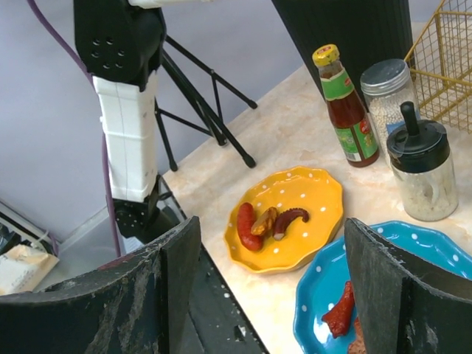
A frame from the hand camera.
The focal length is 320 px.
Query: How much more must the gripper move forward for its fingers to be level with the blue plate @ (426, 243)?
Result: Roughly 9.4 cm.
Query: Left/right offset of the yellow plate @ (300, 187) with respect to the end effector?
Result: 3.7 cm right, approximately.
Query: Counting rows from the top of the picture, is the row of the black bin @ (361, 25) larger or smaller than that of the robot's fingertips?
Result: The row number is smaller for the black bin @ (361, 25).
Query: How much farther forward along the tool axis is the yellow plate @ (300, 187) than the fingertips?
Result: About 24.6 cm.
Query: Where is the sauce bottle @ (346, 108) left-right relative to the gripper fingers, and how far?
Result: Estimate: 9.5 cm right.
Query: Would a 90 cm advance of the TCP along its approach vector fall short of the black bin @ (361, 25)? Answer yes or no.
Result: No.
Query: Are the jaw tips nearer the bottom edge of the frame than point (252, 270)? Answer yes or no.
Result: No.
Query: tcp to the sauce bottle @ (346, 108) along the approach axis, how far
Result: 27.5 cm.
